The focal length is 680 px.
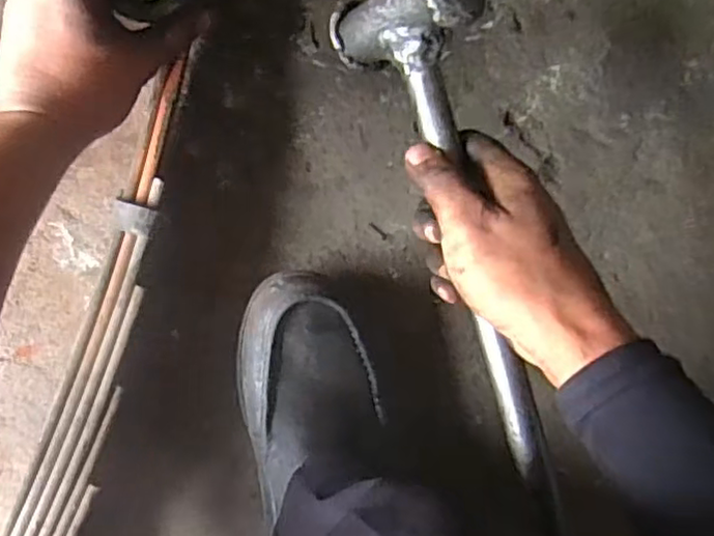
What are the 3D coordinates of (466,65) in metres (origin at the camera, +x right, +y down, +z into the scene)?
(0.087, -0.165, 0.567)

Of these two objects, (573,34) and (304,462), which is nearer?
(304,462)

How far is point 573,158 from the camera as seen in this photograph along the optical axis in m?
0.59

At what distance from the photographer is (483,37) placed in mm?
564

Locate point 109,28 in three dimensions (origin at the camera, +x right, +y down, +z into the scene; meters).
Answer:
(-0.146, -0.142, 0.380)

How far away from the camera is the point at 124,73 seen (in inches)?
15.28

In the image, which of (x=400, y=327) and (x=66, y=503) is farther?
(x=400, y=327)

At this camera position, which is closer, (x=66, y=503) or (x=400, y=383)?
(x=66, y=503)

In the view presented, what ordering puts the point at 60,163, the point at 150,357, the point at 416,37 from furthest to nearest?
the point at 150,357
the point at 416,37
the point at 60,163

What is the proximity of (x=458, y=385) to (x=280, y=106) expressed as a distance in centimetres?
26.6

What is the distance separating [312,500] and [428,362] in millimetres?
158

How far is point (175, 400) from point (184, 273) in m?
0.11

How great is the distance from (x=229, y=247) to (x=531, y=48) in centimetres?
29.2

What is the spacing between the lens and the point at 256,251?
0.56 metres

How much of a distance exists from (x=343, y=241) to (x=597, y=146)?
0.22 m

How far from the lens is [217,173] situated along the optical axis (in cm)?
54.1

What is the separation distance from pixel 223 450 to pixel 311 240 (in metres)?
0.19

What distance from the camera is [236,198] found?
0.55 metres

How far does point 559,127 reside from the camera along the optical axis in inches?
23.03

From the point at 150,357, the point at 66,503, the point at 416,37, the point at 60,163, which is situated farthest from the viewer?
the point at 150,357

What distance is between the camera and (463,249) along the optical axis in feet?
1.23

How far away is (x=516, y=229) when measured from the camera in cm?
37.3

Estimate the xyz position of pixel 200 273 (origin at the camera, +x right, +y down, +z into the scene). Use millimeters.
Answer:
(-129, 4, 547)
